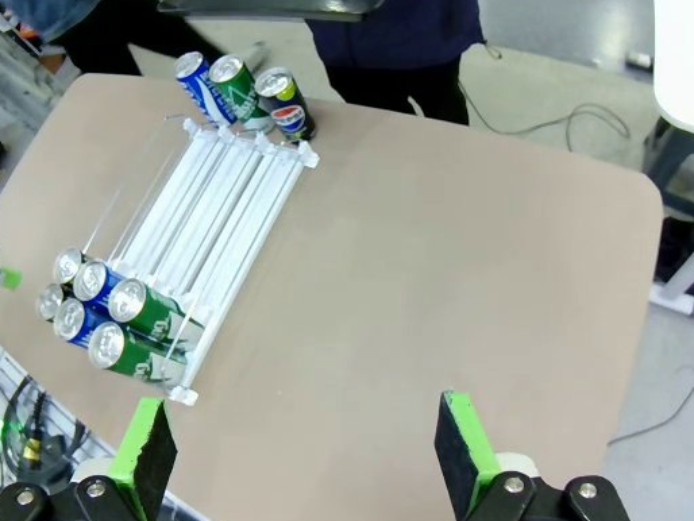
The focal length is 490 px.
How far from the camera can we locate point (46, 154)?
2.936 ft

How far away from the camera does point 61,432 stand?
31.20 inches

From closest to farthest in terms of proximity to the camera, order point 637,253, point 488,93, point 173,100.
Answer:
point 637,253, point 173,100, point 488,93

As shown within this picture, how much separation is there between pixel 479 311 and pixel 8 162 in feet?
9.312

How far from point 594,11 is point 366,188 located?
5.920 feet

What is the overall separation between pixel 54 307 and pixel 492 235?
55.5 centimetres

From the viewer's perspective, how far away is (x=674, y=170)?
46.83 inches

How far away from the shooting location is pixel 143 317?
0.500 meters

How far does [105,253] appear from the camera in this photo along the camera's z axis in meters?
0.728

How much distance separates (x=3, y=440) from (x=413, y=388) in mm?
833

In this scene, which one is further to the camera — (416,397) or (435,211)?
(435,211)

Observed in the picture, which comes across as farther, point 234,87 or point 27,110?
point 27,110

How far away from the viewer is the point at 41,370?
678mm

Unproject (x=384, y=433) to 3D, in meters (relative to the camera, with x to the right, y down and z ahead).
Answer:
(0.042, 0.190, 0.516)

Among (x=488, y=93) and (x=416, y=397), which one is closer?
(x=416, y=397)

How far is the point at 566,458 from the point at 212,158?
0.634 meters

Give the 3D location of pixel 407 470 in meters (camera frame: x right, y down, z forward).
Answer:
(0.067, 0.225, 0.495)

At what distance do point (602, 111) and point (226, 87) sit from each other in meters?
1.472

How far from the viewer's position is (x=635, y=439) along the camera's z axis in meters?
1.185

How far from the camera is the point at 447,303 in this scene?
21.86 inches

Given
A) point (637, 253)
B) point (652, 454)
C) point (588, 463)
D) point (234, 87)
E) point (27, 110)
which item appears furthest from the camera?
point (27, 110)

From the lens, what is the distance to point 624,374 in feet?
1.540

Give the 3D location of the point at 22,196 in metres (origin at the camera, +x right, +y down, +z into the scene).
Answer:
(-0.677, -0.133, 0.868)
